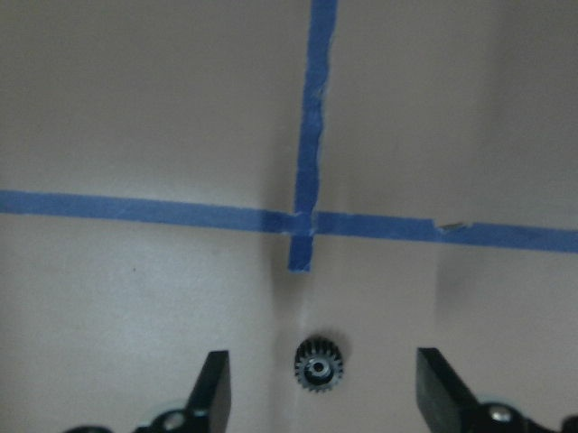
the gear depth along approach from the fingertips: 0.023 meters
